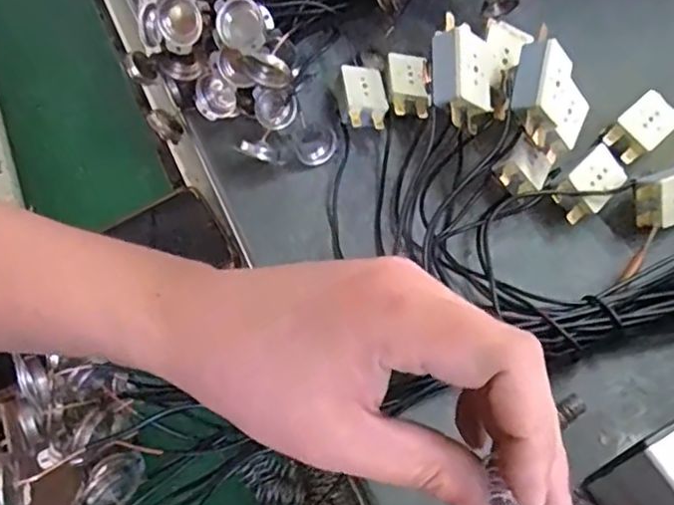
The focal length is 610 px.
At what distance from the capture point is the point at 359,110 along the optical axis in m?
0.389

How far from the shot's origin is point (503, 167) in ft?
1.162

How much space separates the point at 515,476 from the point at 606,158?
251mm

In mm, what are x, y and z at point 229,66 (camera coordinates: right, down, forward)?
(-63, -109, 358)

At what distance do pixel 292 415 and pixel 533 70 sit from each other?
22.1 cm

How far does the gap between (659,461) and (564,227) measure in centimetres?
17.1

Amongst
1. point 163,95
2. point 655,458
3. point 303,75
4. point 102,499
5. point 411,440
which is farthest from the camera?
point 163,95

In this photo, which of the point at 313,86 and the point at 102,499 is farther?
the point at 313,86

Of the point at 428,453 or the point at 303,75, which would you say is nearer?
the point at 428,453

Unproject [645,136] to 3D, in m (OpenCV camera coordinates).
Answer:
(0.185, -0.069, 0.365)

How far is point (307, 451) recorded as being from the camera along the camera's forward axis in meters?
0.190

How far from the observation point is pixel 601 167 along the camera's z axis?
357mm

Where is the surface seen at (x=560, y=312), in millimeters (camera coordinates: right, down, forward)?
(114, 30, 312)

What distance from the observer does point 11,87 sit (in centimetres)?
66.7

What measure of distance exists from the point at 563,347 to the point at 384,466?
157 mm

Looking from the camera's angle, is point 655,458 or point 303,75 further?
point 303,75

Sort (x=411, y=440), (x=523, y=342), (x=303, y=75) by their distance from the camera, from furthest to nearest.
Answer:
(x=303, y=75), (x=411, y=440), (x=523, y=342)

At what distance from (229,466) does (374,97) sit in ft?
0.783

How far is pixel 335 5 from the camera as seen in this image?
1.471ft

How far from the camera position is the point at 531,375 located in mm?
164

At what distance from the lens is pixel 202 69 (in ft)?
1.277

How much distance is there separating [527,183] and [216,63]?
7.79 inches

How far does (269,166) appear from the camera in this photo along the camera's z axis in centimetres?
39.5
